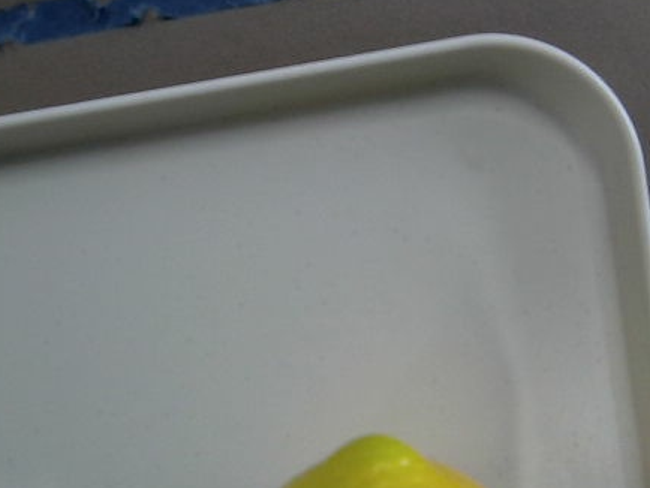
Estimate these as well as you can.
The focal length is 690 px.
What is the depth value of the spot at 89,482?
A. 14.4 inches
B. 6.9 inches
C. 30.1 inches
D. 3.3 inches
B.

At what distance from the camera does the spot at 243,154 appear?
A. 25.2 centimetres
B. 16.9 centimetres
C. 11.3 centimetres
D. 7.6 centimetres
B.

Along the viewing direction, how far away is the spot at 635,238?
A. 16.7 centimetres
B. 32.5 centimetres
A.

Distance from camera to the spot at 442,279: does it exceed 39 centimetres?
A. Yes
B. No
B.

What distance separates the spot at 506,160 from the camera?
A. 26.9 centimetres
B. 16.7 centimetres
B.

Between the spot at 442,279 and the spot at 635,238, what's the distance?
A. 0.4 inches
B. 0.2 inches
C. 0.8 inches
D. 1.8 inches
D.

